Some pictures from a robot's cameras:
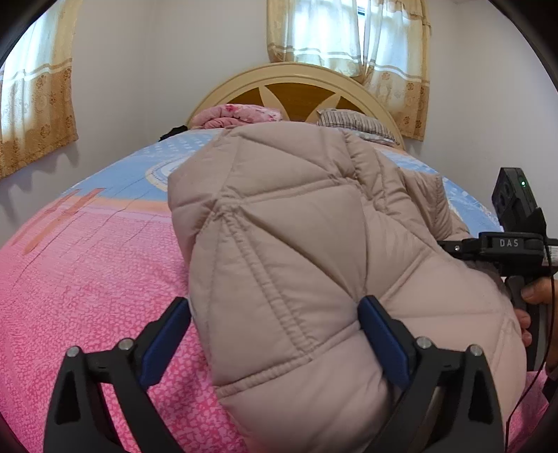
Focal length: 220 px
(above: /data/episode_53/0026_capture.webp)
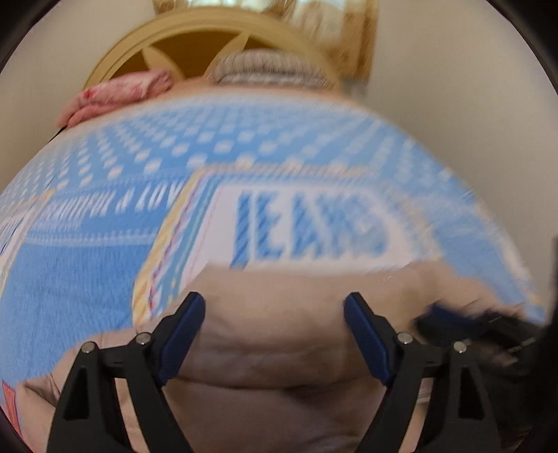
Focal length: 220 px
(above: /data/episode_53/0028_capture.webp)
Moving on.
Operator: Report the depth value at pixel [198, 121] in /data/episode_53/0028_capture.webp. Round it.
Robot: 41 cm.
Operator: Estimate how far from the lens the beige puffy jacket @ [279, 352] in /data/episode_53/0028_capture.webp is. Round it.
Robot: About 10 cm.
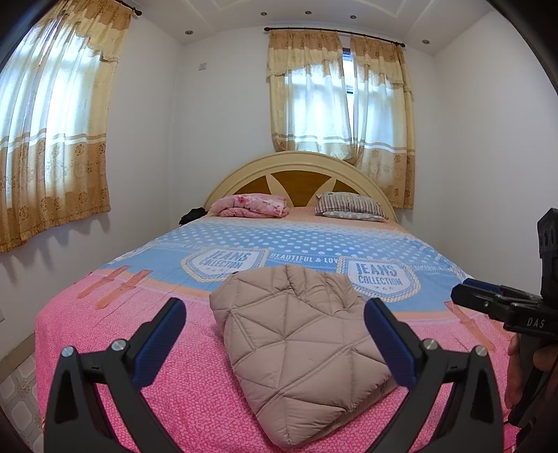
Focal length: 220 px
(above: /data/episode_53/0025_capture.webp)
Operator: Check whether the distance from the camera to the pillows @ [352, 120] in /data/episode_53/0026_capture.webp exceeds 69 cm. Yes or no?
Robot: Yes
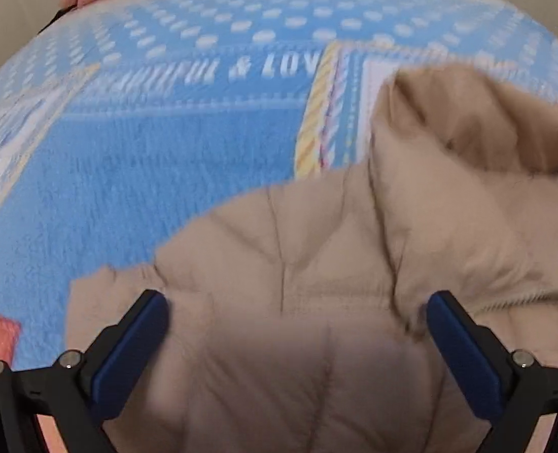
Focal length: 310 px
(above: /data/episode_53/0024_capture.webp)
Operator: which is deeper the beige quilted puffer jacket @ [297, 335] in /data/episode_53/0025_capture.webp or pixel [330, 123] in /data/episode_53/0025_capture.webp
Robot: Pixel [330, 123] in /data/episode_53/0025_capture.webp.
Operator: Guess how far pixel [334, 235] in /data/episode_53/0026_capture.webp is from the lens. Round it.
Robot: About 11 cm.
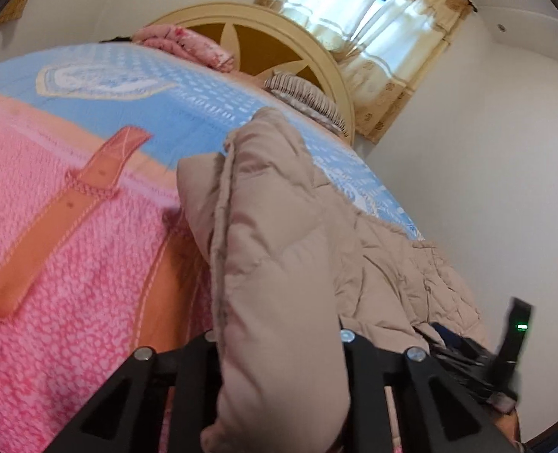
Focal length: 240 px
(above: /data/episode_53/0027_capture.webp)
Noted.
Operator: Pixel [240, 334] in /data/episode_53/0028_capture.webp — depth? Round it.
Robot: About 10 cm.
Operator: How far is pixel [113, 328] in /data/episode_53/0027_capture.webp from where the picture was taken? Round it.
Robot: Estimated at 10 cm.
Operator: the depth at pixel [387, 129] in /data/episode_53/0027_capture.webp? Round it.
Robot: I'd say 174 cm.
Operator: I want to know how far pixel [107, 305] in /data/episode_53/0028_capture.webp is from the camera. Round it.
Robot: 13 cm.
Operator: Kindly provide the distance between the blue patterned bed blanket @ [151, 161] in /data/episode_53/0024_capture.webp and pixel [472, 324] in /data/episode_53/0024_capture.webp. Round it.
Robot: roughly 21 cm
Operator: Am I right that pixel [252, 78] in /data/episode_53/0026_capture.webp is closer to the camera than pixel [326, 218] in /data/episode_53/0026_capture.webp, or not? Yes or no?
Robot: No
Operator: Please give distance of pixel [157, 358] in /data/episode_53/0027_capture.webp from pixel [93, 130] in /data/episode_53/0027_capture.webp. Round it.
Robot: Estimated: 27 cm.
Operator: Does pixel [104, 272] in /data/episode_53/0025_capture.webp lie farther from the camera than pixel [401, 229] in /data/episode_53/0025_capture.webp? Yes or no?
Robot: No
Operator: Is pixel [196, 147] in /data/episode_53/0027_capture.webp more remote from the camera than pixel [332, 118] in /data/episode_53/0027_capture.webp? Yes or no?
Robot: No
